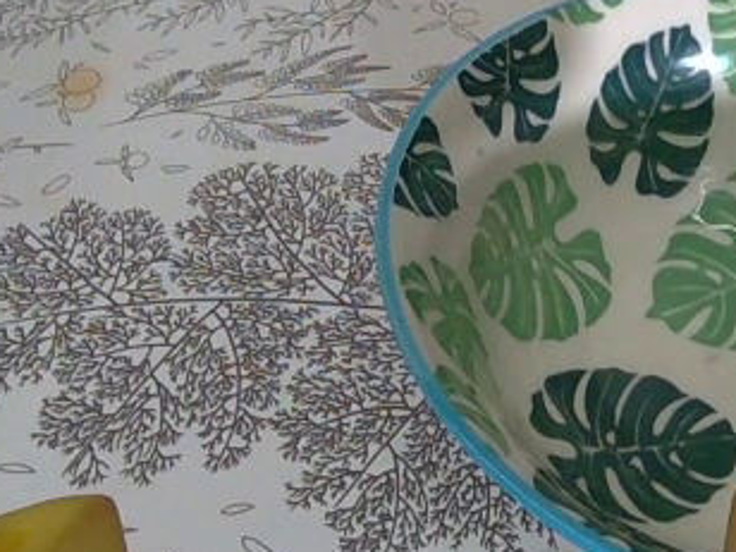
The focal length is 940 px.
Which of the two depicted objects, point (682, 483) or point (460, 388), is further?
point (682, 483)

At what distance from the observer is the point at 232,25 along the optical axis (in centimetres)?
26.4

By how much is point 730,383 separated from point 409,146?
0.08 metres

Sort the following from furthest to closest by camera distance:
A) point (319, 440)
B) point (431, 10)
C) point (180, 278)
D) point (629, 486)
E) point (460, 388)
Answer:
point (431, 10) > point (180, 278) > point (319, 440) > point (629, 486) > point (460, 388)

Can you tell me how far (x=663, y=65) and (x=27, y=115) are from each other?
0.16m

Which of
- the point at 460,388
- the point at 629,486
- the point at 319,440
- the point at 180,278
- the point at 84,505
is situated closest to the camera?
the point at 84,505

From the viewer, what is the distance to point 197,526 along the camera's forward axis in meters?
0.18

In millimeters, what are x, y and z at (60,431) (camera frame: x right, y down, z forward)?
(-61, 31, 193)

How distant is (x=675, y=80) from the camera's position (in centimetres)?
18.3

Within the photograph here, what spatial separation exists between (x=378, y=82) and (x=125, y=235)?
76 millimetres

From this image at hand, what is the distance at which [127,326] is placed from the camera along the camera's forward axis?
0.21 metres

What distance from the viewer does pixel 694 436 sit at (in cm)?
17.0

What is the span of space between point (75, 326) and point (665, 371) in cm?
12.4

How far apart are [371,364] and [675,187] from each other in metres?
0.07

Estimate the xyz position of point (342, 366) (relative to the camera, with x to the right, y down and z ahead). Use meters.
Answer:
(-0.005, 0.018, 0.196)

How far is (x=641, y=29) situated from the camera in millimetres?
179

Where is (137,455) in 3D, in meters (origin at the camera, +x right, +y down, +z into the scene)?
(-0.045, 0.035, 0.189)

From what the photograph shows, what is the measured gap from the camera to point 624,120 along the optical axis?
0.18 meters

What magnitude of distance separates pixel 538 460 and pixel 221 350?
79 millimetres

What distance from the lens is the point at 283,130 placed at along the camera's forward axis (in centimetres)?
23.7

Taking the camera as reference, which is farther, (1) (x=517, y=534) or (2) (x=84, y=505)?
(1) (x=517, y=534)

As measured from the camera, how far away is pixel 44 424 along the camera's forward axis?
0.640 ft

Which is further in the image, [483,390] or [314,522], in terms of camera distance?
[314,522]
